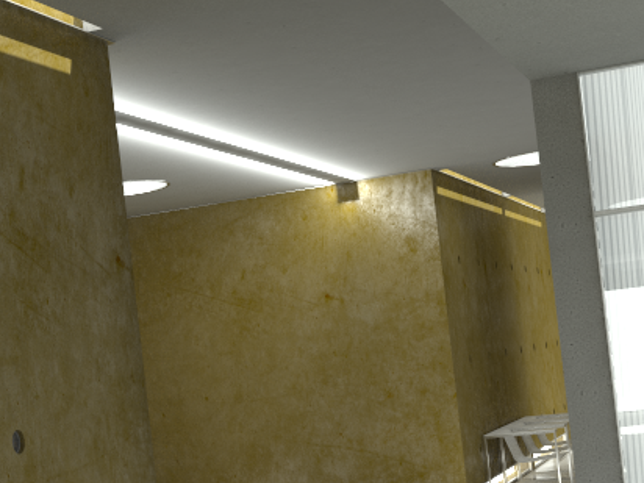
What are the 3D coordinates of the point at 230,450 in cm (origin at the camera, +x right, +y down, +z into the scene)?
(-92, 212, 1389)

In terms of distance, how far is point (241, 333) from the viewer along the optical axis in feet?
45.6

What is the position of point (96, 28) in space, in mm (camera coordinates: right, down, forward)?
(-1066, -999, 6566)

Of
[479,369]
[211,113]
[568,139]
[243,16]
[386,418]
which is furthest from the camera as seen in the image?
[479,369]

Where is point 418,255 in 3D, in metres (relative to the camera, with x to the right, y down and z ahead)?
(0.91, 0.14, 13.40)

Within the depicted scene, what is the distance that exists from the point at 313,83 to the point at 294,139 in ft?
6.86

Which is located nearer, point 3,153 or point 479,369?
point 3,153

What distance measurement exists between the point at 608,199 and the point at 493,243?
1022 cm

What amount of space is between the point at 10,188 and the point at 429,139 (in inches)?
245

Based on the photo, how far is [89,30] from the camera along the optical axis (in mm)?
6577

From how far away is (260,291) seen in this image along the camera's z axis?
1386cm

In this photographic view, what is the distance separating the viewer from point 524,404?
54.7ft

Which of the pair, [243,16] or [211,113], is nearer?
[243,16]

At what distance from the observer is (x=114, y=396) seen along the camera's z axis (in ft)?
20.8

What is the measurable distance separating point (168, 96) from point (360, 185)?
5.42 metres

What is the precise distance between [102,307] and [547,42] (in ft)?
7.83

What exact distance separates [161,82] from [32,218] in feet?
7.37

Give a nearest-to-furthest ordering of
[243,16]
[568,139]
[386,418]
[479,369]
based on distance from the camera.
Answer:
1. [568,139]
2. [243,16]
3. [386,418]
4. [479,369]

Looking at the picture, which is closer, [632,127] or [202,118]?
[632,127]

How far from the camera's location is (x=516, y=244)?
1752 cm

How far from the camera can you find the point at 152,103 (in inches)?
335

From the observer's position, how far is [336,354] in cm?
1360

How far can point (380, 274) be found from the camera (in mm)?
13501
